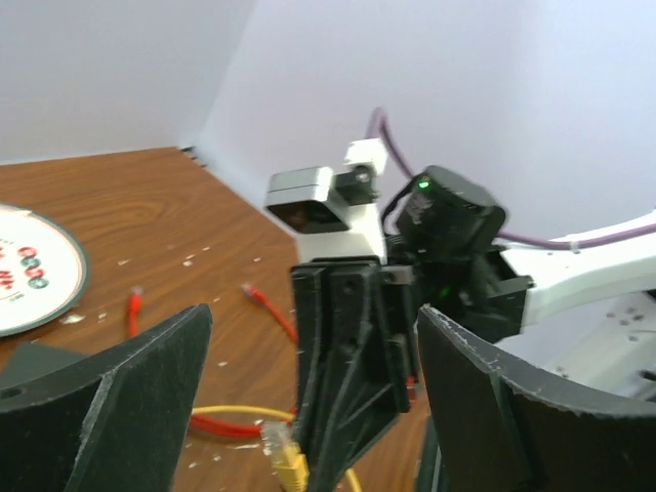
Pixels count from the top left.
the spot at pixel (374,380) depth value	24.0 centimeters
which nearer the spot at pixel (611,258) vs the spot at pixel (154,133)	The spot at pixel (611,258)
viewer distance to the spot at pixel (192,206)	71.7 centimeters
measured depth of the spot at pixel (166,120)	78.2 centimeters
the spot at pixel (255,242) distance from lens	73.9 centimeters
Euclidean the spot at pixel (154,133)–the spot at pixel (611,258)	77.1 centimeters
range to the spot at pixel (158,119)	76.2 centimeters
